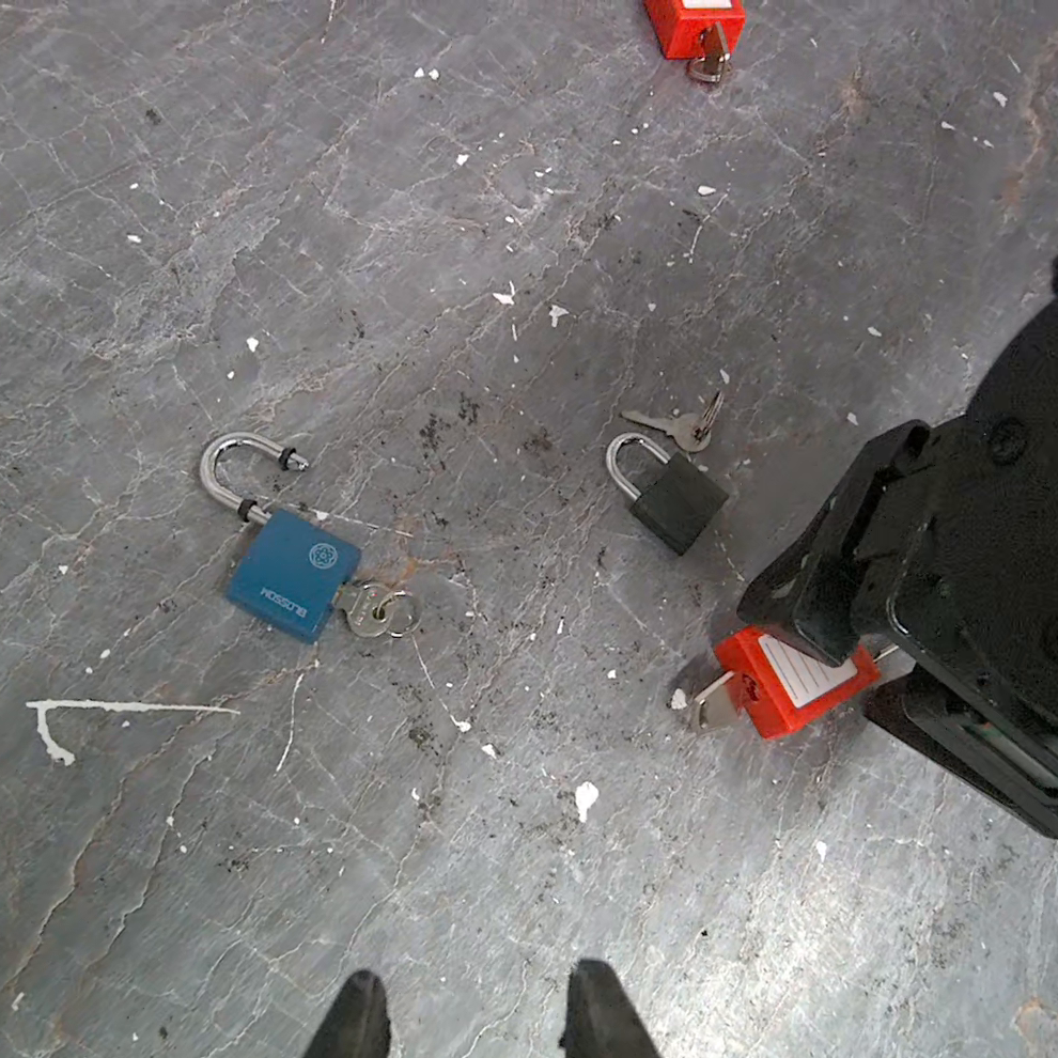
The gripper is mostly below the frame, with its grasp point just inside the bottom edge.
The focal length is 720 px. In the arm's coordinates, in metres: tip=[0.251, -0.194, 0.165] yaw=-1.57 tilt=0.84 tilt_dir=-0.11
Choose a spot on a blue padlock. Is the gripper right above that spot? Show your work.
Blue padlock: at (292, 578)
Where the gripper would land: (417, 951)
Error right in the picture ≈ -0.048 m
Error up in the picture ≈ 0.115 m
Picture right, in the arm's axes = (cos(yaw), sin(yaw)) = (cos(-1.57), sin(-1.57)) = (0.001, -1.000)
Picture up, in the arm's axes = (-sin(yaw), cos(yaw)) = (1.000, 0.001)
Move = error right · picture right + error up · picture up = -0.048 · (0.001, -1.000) + 0.115 · (1.000, 0.001) = (0.115, 0.048) m
New position = tip + move = (0.251, -0.194) + (0.115, 0.048) = (0.366, -0.146) m
Length of the move = √(0.115² + 0.048²) = 0.125 m
Lined up (within 0.02 m)? 0.125 ≥ 0.02, so no
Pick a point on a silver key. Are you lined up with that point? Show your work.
Silver key: at (702, 706)
Where the gripper would land: (417, 951)
Error right in the picture ≈ 0.107 m
Error up in the picture ≈ 0.079 m
Picture right, in the arm's axes = (cos(yaw), sin(yaw)) = (cos(-1.57), sin(-1.57)) = (0.001, -1.000)
Picture up, in the arm's axes = (-sin(yaw), cos(yaw)) = (1.000, 0.001)
Move = error right · picture right + error up · picture up = 0.107 · (0.001, -1.000) + 0.079 · (1.000, 0.001) = (0.079, -0.107) m
New position = tip + move = (0.251, -0.194) + (0.079, -0.107) = (0.330, -0.301) m
Length of the move = √(0.079² + (-0.107)²) = 0.133 m
Lined up (within 0.02 m)? 0.133 ≥ 0.02, so no
